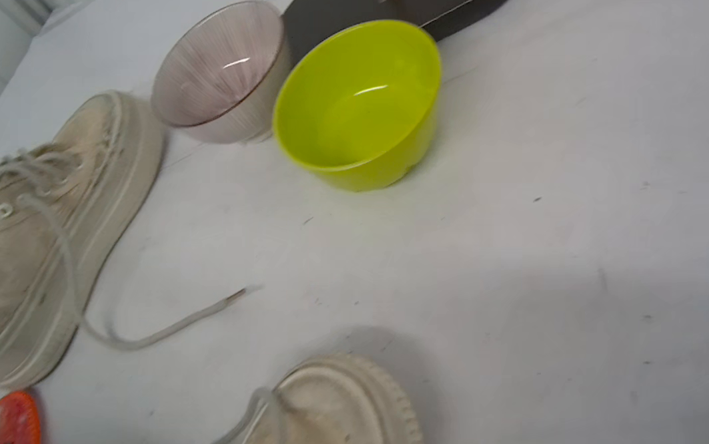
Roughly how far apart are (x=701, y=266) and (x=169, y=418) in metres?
0.325

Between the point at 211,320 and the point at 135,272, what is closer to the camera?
the point at 211,320

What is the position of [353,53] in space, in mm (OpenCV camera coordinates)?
(0, -110, 339)

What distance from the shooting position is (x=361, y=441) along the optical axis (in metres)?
0.201

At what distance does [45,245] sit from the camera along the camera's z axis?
1.153 feet

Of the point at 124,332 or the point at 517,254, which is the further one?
the point at 124,332

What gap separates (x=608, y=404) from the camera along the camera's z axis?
0.663ft

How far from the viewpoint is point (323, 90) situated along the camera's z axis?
0.345 m

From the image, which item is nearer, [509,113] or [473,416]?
[473,416]

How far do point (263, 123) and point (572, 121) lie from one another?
22.1 centimetres

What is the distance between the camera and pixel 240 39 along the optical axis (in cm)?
40.4

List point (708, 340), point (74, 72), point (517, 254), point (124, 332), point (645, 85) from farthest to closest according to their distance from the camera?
point (74, 72), point (124, 332), point (645, 85), point (517, 254), point (708, 340)

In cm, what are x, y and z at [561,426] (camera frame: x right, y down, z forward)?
(10.2, 9.3, 20.4)

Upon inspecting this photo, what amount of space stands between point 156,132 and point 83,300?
0.154m

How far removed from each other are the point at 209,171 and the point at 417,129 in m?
0.210

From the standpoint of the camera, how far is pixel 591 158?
0.273 m

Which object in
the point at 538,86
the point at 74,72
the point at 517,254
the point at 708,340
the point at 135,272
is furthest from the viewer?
the point at 74,72

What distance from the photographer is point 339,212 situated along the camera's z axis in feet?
1.068

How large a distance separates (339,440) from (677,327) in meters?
0.174

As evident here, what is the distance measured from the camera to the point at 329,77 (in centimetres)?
34.4

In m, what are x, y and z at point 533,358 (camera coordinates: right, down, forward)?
(0.094, 0.068, 0.226)

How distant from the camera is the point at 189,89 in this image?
401 millimetres

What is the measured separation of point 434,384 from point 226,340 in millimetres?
149
